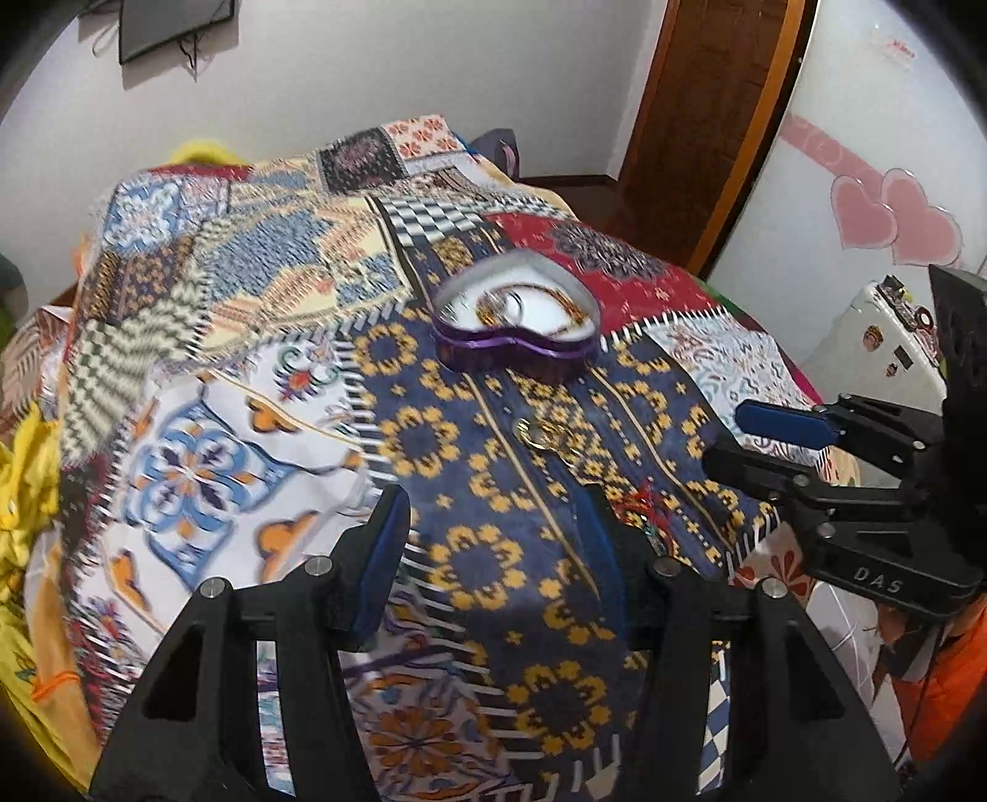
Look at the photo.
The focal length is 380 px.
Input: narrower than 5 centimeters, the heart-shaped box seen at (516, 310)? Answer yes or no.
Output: No.
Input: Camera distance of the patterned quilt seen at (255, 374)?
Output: 20.4 centimeters.
